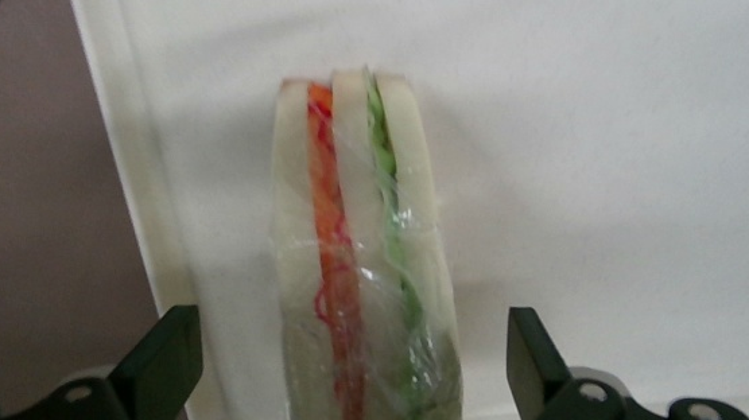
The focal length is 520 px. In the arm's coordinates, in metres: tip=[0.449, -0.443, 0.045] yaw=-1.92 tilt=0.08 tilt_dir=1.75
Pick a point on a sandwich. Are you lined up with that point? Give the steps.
Sandwich: at (359, 247)
Where the gripper would land: (358, 314)
Offset right in the picture ≈ 0.003 m
Offset up in the picture ≈ 0.028 m
Picture right, in the arm's axes = (cos(yaw), sin(yaw)) = (cos(-1.92), sin(-1.92)) = (-0.342, -0.940)
Picture up, in the arm's axes = (-sin(yaw), cos(yaw)) = (0.940, -0.342)
Move = offset right × picture right + offset up × picture up = 0.003 × (-0.342, -0.940) + 0.028 × (0.940, -0.342) = (0.025, -0.012) m
Goal = tip + move = (0.449, -0.443) + (0.025, -0.012) = (0.474, -0.455) m
Length of the move = √(0.025² + (-0.012)²) = 0.028 m
Lined up (within 0.02 m)? 0.028 ≥ 0.02, so no
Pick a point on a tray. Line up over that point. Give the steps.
Tray: at (609, 61)
Where the gripper would land: (358, 314)
Offset right in the picture ≈ 0.085 m
Offset up in the picture ≈ 0.076 m
Picture right, in the arm's axes = (cos(yaw), sin(yaw)) = (cos(-1.92), sin(-1.92)) = (-0.342, -0.940)
Picture up, in the arm's axes = (-sin(yaw), cos(yaw)) = (0.940, -0.342)
Move = offset right × picture right + offset up × picture up = 0.085 × (-0.342, -0.940) + 0.076 × (0.940, -0.342) = (0.042, -0.106) m
Goal = tip + move = (0.449, -0.443) + (0.042, -0.106) = (0.491, -0.549) m
Length of the move = √(0.042² + (-0.106)²) = 0.114 m
Already lined up (within 0.02 m)? 0.114 ≥ 0.02, so no
